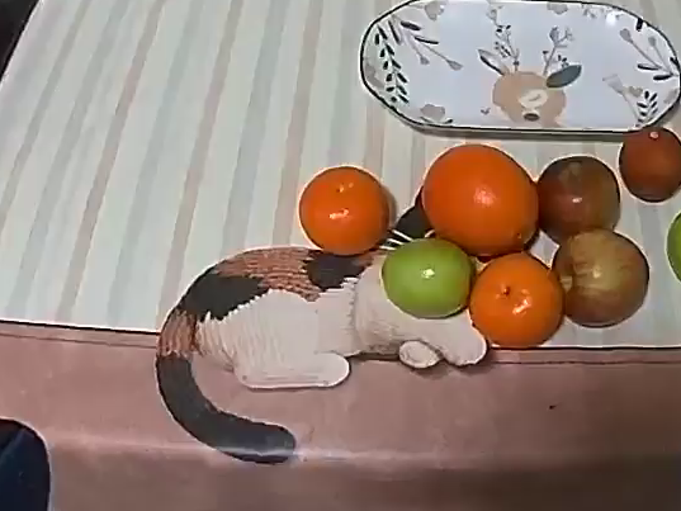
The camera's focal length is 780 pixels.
1. Assuming grippers parked at each side edge of the image and the closer one picks things up, will the right gripper pick up the floral tray at (x=447, y=60)?
yes
2. Which way should the camera turn, left or right, for the orange at (x=482, y=202) to still be visible after whatever is at the centre of the current view has left the frame?
right
3. Where should a highlight box go to cover the floral tray at (x=447, y=60), right or left?
right
4. Suppose the orange at (x=482, y=202) gets bumped rightward in the photo. Does that move it toward the centre?
no
